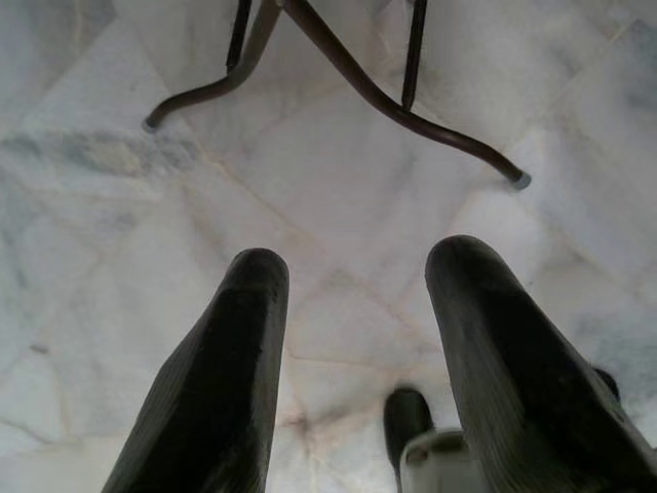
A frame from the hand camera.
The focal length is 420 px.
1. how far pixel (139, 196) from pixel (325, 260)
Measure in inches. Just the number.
13
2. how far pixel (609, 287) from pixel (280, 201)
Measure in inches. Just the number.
20
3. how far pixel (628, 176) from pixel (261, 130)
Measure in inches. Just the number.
23
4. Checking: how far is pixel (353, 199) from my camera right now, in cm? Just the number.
66
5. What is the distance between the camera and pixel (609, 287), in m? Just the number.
0.61
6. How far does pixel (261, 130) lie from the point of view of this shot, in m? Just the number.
0.70
